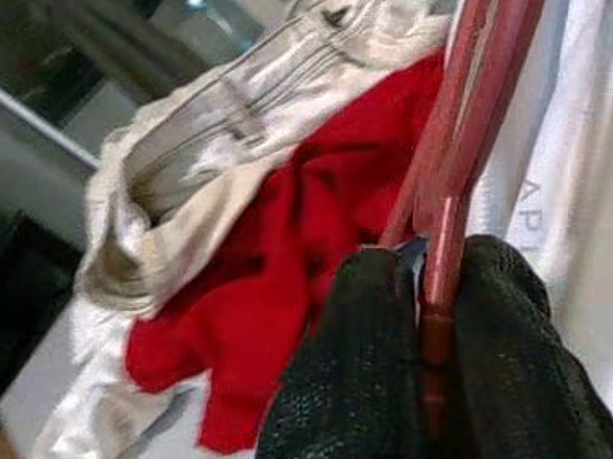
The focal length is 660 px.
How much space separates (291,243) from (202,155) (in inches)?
4.42

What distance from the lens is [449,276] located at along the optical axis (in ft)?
0.26

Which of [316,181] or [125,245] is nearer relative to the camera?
[316,181]

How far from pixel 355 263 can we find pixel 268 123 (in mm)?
339

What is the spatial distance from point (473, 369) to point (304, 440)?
0.76 inches

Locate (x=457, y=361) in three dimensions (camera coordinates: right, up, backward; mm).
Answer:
(17, -15, -72)

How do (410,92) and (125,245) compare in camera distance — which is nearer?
(410,92)

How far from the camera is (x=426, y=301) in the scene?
0.08m

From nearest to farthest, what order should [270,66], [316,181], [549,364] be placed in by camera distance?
[549,364] → [316,181] → [270,66]

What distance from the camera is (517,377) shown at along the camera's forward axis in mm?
65

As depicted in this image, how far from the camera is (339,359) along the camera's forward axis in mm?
69

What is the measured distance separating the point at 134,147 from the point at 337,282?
0.37 meters

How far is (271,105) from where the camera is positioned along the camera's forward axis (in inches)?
16.42

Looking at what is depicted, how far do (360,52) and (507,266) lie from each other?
0.36 meters

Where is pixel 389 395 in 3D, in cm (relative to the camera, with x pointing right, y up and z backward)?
(0.8, -1.6, -6.4)

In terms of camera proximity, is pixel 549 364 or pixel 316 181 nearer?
pixel 549 364

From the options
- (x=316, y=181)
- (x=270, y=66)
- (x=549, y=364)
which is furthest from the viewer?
(x=270, y=66)

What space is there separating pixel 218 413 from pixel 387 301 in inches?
12.41

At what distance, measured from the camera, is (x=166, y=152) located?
0.43m

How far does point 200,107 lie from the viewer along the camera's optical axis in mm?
419

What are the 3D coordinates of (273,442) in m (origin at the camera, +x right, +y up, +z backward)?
(-0.003, -0.021, -0.066)

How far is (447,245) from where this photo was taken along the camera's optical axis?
0.08m

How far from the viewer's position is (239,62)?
422mm
